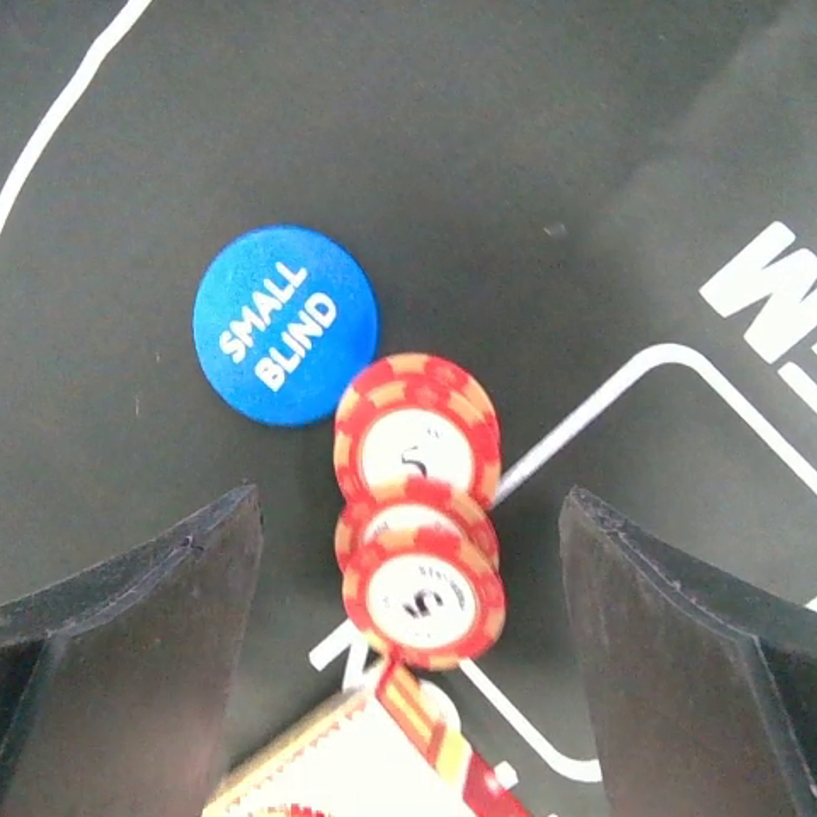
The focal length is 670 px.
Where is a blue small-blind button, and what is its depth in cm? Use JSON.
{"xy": [286, 332], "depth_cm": 16.6}
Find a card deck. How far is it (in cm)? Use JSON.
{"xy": [365, 775], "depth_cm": 15.6}
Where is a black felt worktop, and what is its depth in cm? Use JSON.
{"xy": [550, 138], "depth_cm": 15.2}
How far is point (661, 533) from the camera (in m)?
0.156
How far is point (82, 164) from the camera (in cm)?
17.7
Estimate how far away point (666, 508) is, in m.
0.155
